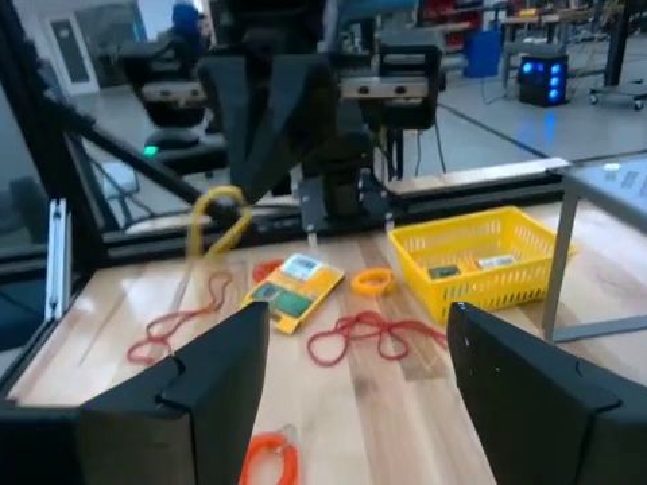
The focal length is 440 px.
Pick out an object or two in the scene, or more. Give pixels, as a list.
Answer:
- thin yellow rubber band (213,214)

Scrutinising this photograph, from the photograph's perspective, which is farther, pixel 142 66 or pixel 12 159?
pixel 12 159

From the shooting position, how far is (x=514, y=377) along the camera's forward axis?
76 millimetres

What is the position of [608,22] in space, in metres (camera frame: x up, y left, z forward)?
(2.131, -2.757, 4.240)

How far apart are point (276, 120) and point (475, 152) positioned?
3419 mm

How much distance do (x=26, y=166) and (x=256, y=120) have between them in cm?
154.8

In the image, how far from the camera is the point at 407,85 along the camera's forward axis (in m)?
0.238

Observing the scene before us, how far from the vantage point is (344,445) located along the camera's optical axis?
0.316 meters

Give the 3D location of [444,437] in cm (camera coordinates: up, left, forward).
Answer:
(-13.9, -8.6, 31.2)

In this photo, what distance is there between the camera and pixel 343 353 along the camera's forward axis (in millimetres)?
399

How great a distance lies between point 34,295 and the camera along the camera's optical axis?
2.337 feet

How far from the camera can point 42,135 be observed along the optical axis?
0.516 m

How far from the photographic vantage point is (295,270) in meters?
0.508

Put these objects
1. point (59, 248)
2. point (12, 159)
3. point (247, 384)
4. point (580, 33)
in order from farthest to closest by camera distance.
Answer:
point (580, 33), point (12, 159), point (59, 248), point (247, 384)

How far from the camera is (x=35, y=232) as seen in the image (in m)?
1.497

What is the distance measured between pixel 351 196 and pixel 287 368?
0.283m

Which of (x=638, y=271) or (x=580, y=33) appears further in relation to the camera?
(x=580, y=33)

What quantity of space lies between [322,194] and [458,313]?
0.583 meters
